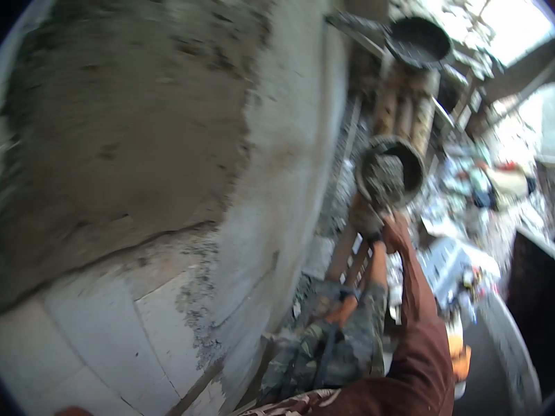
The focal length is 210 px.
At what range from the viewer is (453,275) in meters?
1.502

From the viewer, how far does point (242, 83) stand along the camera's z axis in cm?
48.9

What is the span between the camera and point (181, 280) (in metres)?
0.537

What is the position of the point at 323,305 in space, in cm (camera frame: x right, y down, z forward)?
(26.4, 57.0, 114.0)

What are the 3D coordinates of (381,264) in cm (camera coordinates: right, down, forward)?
(38.9, 21.0, 71.7)

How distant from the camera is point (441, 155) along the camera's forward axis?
1.915 m

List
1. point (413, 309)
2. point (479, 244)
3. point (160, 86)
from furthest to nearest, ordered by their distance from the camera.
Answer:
point (479, 244) > point (413, 309) > point (160, 86)

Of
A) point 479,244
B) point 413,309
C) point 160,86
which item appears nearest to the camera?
point 160,86

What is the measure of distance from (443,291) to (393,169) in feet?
6.536

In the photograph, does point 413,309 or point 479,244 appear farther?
point 479,244

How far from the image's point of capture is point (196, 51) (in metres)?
0.312

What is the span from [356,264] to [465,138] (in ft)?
7.081

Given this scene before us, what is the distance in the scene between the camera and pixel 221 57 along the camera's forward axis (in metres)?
0.371

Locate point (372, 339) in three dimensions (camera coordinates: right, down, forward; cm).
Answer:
(25.2, 35.1, 45.0)

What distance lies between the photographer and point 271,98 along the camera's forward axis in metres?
0.649

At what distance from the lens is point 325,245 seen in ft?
8.936

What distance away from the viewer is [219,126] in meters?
0.477

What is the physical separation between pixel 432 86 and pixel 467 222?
2283mm

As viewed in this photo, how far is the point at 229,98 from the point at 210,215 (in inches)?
12.14

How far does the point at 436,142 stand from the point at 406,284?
2374 millimetres

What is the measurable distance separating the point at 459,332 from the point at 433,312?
8.953ft
